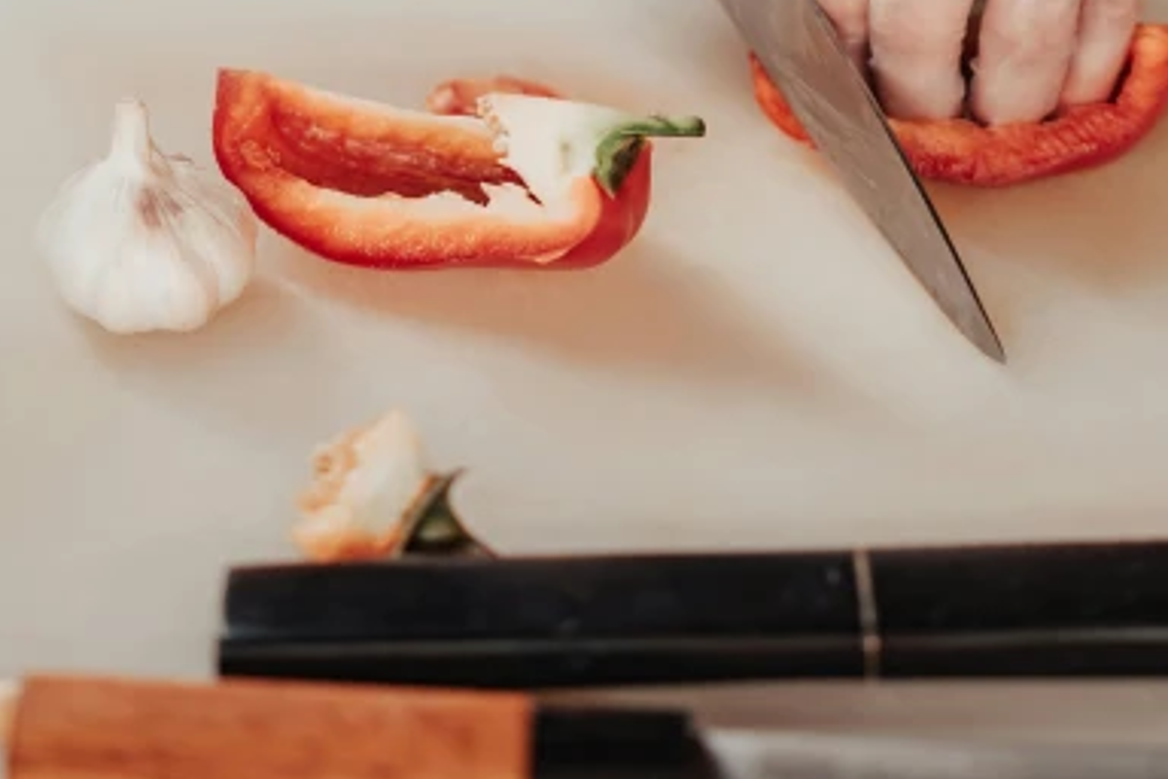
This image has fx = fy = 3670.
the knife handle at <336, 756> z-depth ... 70 cm
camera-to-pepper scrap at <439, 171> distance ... 87 cm
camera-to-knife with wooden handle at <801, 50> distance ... 89 cm
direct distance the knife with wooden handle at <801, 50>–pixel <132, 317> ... 17 cm
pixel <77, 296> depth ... 83 cm
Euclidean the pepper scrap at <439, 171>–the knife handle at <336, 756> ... 20 cm
